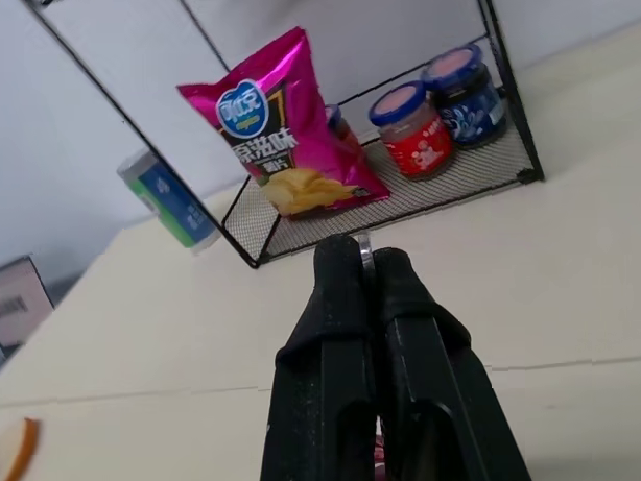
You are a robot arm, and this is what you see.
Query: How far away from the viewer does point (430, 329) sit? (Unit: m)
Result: 0.067
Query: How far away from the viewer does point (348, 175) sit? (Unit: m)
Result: 0.400
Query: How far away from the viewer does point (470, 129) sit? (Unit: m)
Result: 0.387
